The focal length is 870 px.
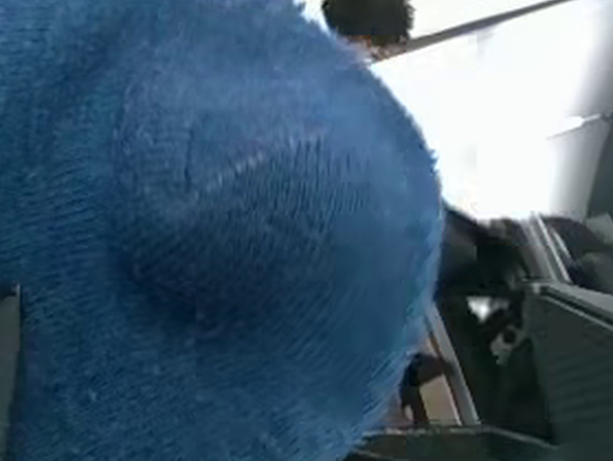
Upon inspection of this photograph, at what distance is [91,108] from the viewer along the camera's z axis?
0.347 ft

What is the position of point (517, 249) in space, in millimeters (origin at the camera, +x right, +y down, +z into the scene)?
(45, 4, 191)

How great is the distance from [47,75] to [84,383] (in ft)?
0.126

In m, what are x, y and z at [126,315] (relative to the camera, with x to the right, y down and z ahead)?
(-0.022, 0.010, 0.103)

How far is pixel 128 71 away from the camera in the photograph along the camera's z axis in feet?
0.355

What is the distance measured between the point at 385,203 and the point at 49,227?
0.041 metres

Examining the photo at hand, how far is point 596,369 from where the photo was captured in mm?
90

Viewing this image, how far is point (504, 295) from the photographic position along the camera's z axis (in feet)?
0.621

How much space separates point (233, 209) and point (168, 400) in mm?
24

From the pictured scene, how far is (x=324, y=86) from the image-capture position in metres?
0.112

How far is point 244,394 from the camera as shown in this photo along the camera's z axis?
105 mm

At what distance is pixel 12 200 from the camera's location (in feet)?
0.334

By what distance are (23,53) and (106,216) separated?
2.3 centimetres

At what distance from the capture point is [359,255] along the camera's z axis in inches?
4.22

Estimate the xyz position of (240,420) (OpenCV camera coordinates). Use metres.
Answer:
(-0.008, 0.023, 0.104)

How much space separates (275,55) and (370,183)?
0.022 meters

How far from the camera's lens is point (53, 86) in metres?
0.106
